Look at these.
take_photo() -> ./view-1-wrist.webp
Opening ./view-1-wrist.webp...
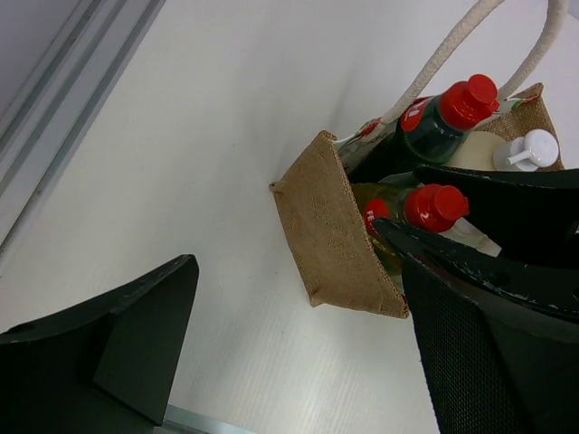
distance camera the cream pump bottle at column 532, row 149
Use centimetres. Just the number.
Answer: 26.4
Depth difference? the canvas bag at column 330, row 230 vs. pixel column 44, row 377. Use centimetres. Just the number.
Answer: 22.5
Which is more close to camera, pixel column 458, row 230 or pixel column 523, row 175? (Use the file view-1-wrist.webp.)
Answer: pixel column 523, row 175
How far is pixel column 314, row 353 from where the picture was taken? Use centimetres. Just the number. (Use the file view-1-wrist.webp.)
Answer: 36.7
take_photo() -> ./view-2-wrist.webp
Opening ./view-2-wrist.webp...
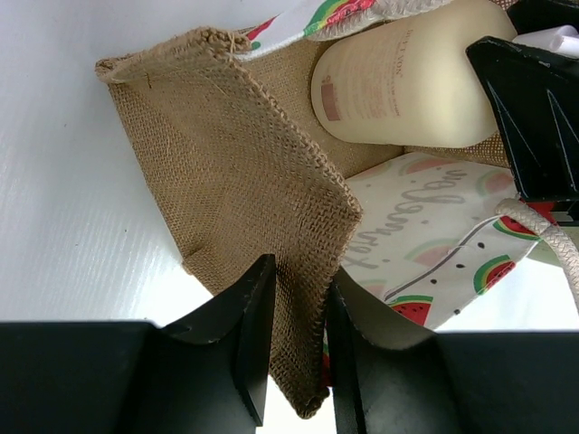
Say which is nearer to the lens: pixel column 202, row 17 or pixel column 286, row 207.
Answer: pixel column 286, row 207
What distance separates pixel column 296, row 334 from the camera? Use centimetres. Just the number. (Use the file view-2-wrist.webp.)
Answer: 12.9
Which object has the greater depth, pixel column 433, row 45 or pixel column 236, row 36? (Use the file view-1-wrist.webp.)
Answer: pixel column 433, row 45
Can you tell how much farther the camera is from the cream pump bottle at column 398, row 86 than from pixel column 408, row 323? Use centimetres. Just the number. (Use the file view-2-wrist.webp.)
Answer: 11.5
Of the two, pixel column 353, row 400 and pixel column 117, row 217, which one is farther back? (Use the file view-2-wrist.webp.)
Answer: pixel column 117, row 217
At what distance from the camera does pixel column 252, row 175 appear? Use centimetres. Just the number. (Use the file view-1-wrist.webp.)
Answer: 38.1
